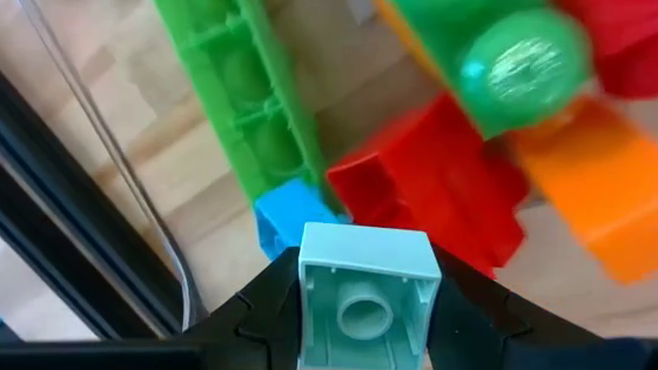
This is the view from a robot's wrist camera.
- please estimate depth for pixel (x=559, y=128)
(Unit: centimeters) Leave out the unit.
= 12
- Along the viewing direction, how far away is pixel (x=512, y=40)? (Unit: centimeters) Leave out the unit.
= 9
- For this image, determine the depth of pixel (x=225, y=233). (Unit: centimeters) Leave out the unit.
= 22
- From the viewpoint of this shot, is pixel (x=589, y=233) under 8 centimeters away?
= No
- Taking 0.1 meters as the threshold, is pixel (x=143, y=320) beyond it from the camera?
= Yes
